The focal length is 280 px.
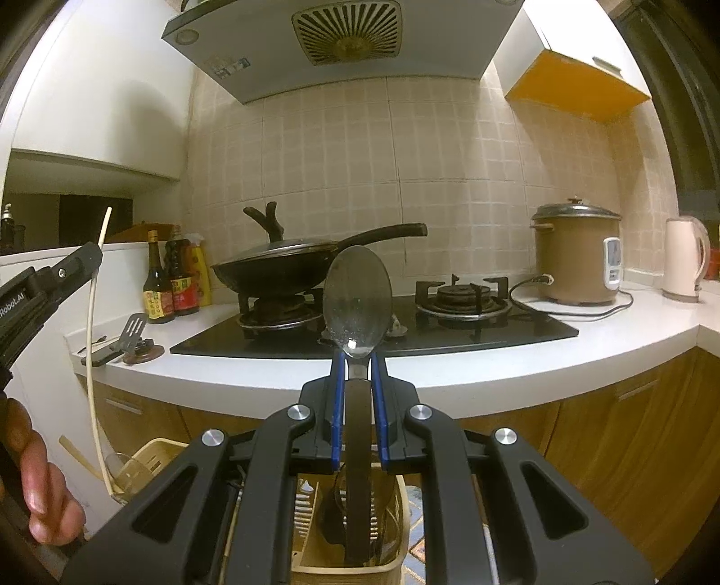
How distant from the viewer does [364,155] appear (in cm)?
81.4

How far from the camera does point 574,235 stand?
48.4 centimetres

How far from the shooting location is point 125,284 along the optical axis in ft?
1.998

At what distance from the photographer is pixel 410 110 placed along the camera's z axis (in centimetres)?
76.9

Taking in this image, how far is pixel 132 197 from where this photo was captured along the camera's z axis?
866mm

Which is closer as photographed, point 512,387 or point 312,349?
point 512,387

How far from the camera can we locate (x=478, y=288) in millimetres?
496

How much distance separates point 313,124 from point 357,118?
149mm

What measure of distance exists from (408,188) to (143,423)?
3.062 ft

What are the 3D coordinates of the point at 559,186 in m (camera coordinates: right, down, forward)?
(0.724, -0.381, 0.752)

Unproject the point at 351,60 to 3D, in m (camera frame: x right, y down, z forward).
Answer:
(-0.022, -0.730, 0.647)

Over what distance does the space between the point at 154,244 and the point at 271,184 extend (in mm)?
435

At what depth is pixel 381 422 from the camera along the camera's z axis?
0.082 metres

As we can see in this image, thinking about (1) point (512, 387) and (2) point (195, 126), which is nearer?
(1) point (512, 387)

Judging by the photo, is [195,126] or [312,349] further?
[195,126]

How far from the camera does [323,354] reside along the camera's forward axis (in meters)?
0.399

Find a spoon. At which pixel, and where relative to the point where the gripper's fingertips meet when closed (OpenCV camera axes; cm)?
[358,302], offset (-0.1, -3.2, -0.6)

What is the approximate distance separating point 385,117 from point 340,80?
0.224 metres
